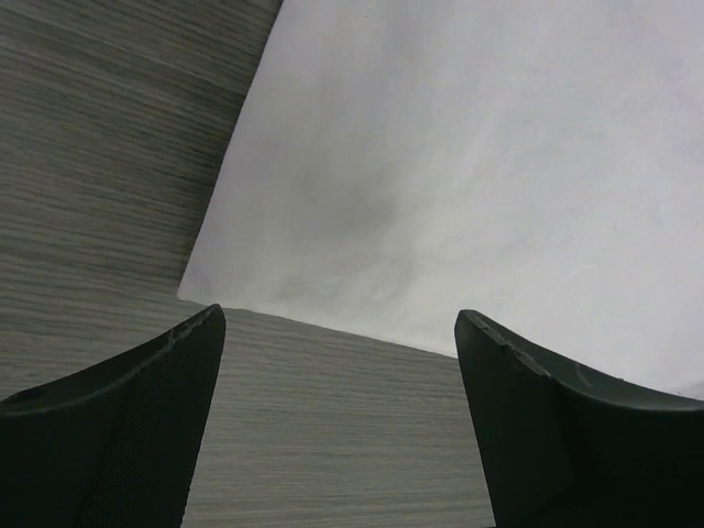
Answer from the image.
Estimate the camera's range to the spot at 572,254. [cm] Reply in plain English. It's 21.7 cm away.
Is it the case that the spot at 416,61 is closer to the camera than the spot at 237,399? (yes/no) yes
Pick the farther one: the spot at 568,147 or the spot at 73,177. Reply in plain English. Farther: the spot at 568,147
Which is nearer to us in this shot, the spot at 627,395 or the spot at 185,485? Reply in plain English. That would be the spot at 627,395.
